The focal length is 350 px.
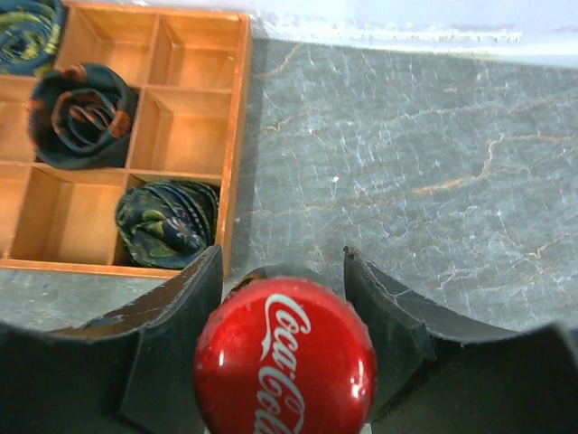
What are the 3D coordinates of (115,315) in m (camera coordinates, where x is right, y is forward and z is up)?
(-0.040, 0.080, -0.022)

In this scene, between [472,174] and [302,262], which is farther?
[472,174]

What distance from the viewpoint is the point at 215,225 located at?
0.298 metres

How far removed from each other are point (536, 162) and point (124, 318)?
0.427 meters

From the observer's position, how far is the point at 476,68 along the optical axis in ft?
1.299

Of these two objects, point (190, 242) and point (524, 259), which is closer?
point (190, 242)

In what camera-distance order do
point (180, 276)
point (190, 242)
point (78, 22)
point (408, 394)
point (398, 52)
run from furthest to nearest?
1. point (398, 52)
2. point (78, 22)
3. point (190, 242)
4. point (180, 276)
5. point (408, 394)

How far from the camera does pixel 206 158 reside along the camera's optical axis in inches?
13.96

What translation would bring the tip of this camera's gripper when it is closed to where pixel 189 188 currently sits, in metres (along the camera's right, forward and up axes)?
(-0.084, 0.153, 0.042)

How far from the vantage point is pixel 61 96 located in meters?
0.305

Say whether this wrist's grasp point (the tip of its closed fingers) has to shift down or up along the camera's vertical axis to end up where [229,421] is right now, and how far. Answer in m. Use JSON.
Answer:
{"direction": "down", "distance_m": 0.033}

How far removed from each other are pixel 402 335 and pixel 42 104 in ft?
1.115

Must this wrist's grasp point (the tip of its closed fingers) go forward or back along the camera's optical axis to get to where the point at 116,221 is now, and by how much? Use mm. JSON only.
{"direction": "forward", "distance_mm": 127}

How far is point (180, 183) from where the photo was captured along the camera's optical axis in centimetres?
30.6

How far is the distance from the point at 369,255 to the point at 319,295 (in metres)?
0.259

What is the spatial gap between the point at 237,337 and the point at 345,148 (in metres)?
0.306

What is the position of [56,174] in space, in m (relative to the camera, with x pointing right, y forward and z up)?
(-0.213, 0.321, 0.040)

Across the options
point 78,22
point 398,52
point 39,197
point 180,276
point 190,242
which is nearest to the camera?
point 180,276

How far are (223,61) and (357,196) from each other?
0.206 meters

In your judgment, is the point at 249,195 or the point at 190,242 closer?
the point at 190,242

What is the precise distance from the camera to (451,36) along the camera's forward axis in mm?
390

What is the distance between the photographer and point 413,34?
38.9 centimetres

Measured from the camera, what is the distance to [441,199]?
1.170 ft

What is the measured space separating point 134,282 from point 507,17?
1.533 feet

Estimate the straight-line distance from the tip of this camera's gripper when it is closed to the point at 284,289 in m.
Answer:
0.059

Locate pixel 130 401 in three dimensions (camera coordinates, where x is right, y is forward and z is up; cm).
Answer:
(-2.9, 6.4, -3.3)

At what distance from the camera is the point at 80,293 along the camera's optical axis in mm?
323
